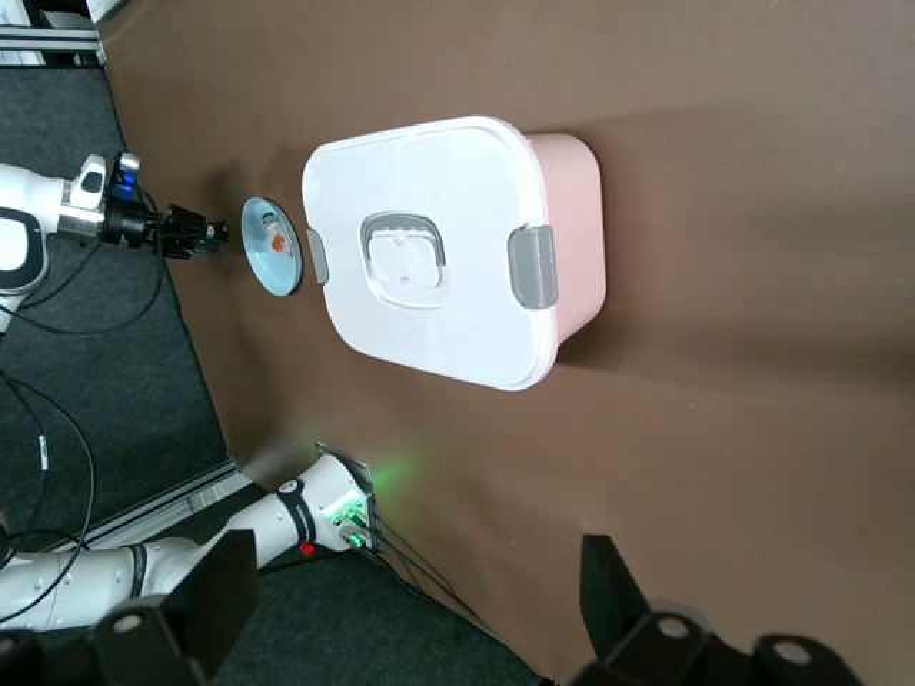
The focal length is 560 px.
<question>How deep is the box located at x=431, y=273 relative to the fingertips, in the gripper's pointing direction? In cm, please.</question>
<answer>37.3 centimetres</answer>
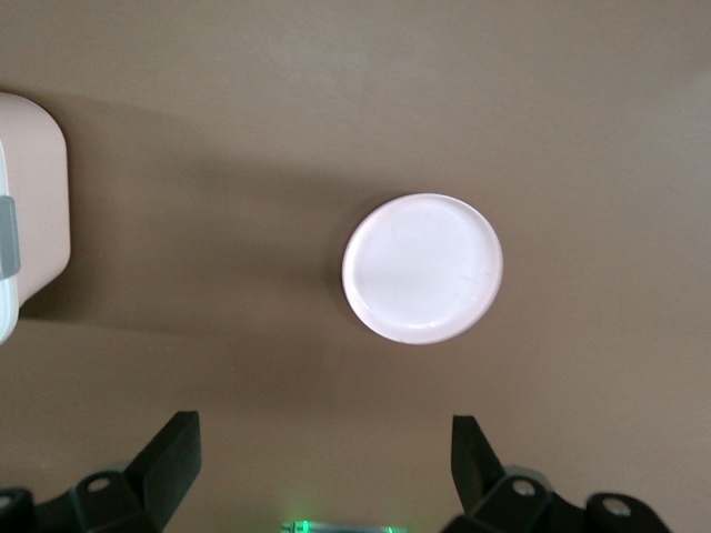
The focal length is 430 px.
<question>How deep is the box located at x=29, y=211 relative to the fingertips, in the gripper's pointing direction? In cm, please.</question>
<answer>22.9 centimetres</answer>
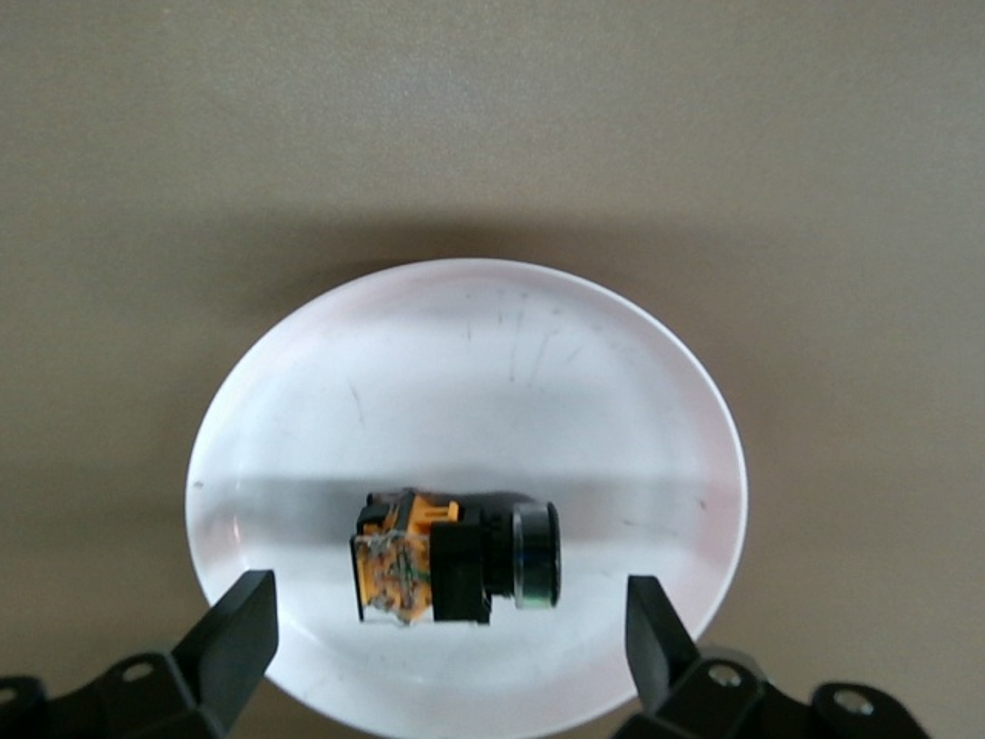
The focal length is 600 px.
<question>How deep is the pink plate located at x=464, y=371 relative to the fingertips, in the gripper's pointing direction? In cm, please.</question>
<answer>4.1 centimetres</answer>
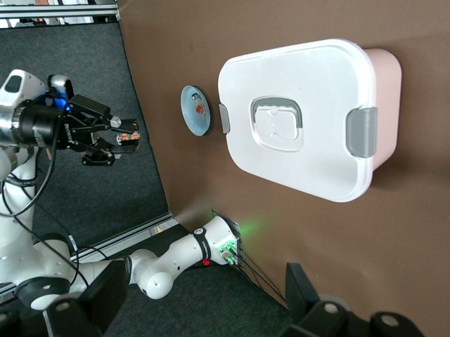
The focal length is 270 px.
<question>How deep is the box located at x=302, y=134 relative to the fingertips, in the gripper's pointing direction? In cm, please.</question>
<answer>28.1 centimetres</answer>
